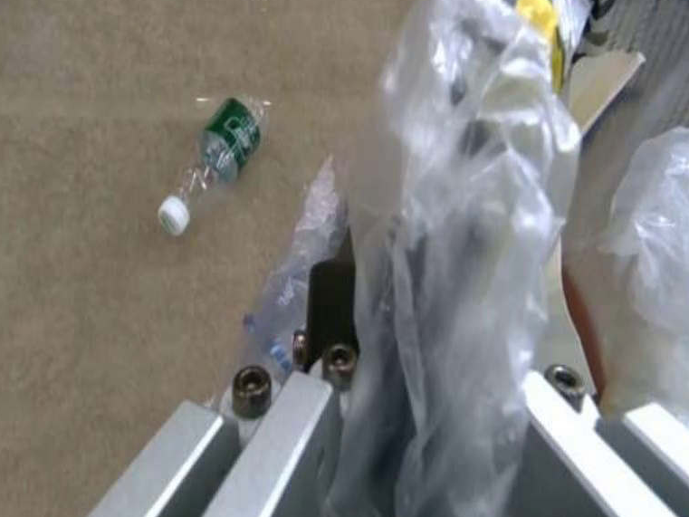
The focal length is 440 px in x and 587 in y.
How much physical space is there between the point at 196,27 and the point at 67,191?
0.243 m

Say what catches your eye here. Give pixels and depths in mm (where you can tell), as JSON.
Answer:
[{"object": "crinkled plastic liner", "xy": [454, 290]}, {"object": "plastic bottle", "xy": [212, 158], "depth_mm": 532}]

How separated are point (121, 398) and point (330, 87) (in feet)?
1.393

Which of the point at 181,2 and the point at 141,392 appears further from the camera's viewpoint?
the point at 181,2

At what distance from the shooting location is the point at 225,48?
603 millimetres

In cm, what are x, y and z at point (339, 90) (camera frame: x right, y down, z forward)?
(-0.7, -18.9, 66.5)

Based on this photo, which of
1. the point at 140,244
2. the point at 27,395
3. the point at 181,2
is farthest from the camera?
the point at 181,2

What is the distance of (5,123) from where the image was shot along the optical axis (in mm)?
462

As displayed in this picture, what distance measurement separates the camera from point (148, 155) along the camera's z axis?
0.512 m

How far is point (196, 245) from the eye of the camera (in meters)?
0.506

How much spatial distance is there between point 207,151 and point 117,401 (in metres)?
0.236

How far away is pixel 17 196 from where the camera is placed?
17.56 inches

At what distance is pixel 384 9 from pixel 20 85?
0.561 m

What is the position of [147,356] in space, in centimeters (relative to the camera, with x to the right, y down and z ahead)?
(-20.2, 7.5, 44.7)

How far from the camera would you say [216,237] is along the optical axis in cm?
51.9

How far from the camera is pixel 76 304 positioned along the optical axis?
0.436 m

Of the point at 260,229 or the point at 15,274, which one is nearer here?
the point at 15,274

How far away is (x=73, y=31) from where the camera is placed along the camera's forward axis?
0.520m
